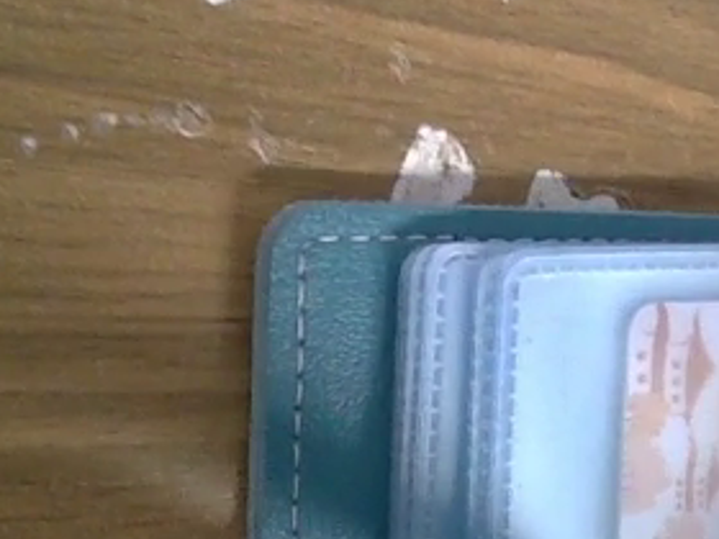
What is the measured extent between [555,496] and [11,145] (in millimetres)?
57

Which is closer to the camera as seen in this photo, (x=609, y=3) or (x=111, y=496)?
(x=111, y=496)

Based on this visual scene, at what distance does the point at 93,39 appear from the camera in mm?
85

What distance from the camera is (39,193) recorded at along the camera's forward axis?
0.08 meters

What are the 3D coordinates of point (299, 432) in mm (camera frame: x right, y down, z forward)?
(-5, 15, 91)

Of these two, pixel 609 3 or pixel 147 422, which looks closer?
pixel 147 422

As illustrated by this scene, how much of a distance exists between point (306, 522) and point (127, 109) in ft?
0.13

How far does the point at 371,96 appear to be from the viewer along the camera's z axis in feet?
0.32

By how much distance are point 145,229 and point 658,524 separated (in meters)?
0.06

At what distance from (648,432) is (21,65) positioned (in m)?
0.07

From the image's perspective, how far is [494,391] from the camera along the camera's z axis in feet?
0.30

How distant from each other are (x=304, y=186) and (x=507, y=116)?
2.4 cm

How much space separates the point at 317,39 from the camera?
9.4 centimetres

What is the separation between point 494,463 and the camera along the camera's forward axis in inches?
3.61

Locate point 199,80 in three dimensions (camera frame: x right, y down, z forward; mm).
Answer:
(-14, -16, 89)

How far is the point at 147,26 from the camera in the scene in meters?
0.09

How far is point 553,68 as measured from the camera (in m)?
0.11

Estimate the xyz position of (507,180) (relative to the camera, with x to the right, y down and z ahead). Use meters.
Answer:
(0.015, -0.009, 0.105)

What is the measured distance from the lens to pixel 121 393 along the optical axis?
87 millimetres

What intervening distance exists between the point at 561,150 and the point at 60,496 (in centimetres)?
6.0
